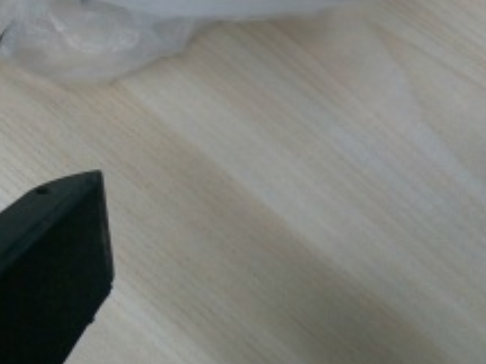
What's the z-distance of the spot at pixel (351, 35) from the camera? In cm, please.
16.1
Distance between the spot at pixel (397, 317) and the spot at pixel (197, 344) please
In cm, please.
5.8
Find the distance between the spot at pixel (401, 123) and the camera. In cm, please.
15.3
